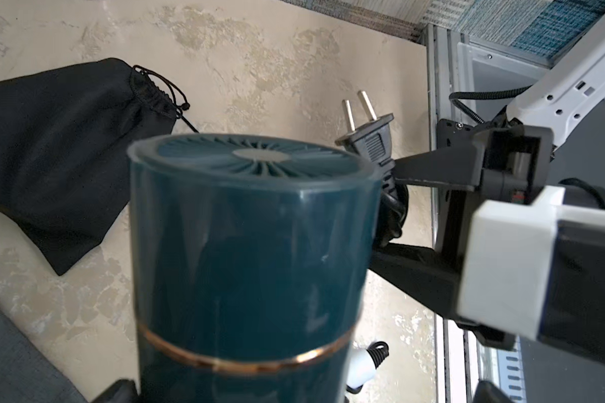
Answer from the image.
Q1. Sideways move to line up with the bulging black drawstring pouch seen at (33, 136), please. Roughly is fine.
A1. left: 269 millimetres

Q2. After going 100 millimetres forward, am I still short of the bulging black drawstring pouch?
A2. yes

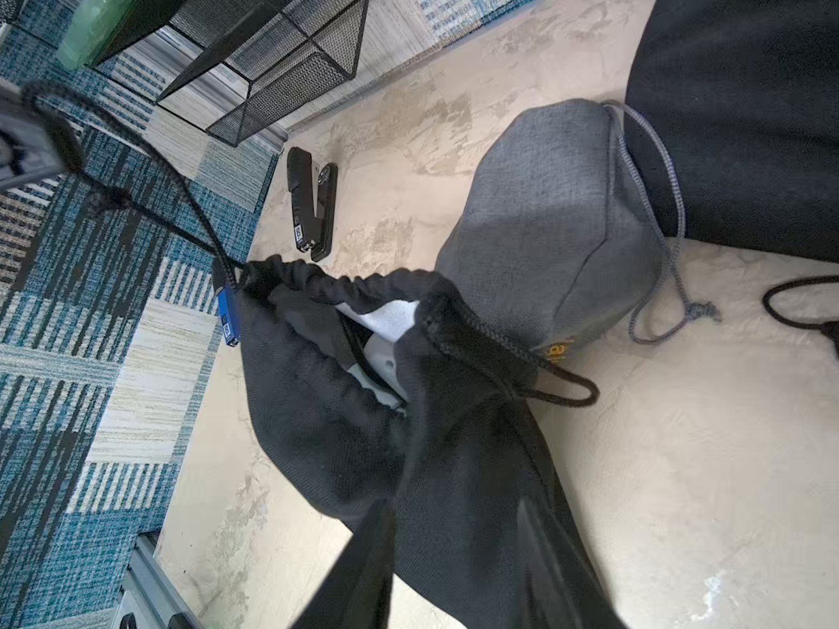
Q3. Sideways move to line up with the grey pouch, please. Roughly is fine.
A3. right: 75 millimetres

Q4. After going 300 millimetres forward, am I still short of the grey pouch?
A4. no

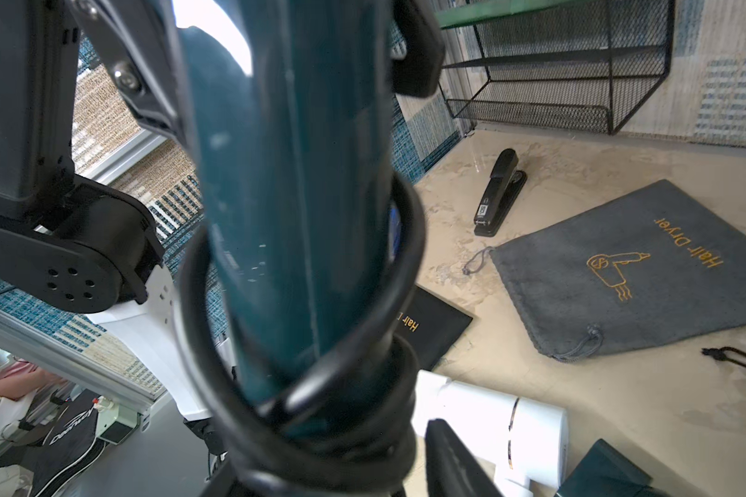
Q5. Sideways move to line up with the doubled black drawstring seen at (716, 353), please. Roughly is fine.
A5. right: 364 millimetres

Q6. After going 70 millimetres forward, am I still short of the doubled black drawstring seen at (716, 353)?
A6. yes

